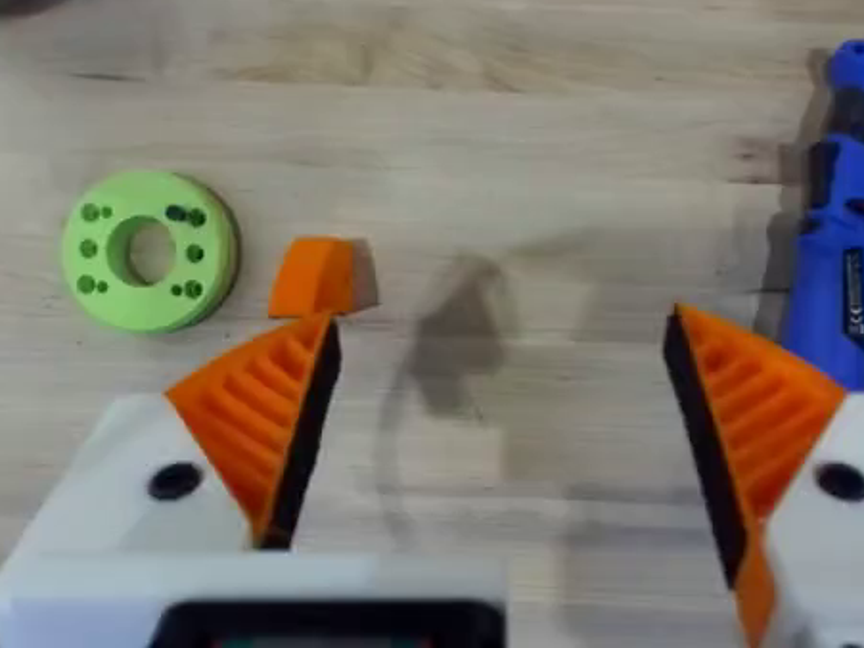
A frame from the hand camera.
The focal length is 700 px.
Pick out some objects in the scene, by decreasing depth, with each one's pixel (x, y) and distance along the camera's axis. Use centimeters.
green round disc: [98, 231], 37.3 cm
small orange block: [315, 275], 31.8 cm

